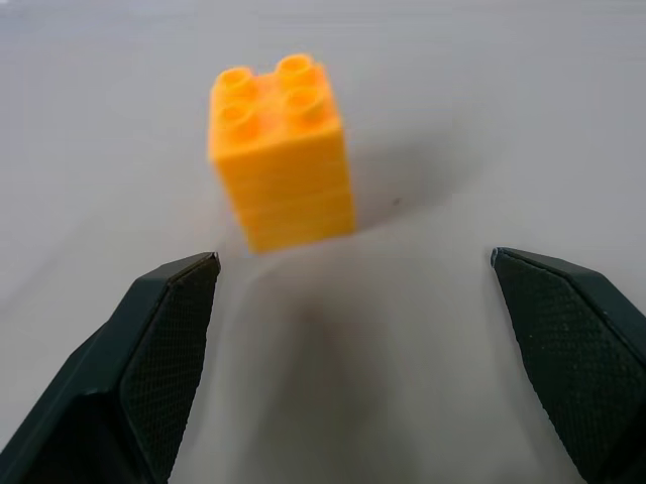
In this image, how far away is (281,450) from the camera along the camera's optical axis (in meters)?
0.085

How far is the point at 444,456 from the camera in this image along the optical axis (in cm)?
8.1

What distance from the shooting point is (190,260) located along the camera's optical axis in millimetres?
93

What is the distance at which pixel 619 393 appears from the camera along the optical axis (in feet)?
0.194

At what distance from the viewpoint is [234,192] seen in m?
0.099

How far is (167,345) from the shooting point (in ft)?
0.222

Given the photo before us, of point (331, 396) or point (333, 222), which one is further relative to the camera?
point (333, 222)

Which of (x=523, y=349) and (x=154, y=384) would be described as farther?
(x=523, y=349)

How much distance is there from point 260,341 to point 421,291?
0.044 m

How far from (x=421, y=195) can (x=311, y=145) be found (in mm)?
49

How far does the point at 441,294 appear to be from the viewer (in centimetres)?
10.4

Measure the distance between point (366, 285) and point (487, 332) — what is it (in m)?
0.032

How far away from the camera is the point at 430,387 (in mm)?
90

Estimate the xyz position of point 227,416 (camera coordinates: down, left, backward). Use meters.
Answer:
(0.041, 0.022, -0.090)

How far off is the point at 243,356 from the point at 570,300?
0.073m

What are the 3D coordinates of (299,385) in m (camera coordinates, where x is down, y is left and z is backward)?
(0.035, 0.006, -0.094)

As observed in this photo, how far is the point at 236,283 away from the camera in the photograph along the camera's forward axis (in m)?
0.115

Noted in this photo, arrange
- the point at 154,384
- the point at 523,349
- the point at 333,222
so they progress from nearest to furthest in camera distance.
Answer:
1. the point at 154,384
2. the point at 523,349
3. the point at 333,222

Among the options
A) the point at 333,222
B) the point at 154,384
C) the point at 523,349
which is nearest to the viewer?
the point at 154,384

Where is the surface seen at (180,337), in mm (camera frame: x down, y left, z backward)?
(18, 27, -74)

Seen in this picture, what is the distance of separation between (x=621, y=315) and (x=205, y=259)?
0.082m

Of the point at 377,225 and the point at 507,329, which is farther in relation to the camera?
the point at 377,225
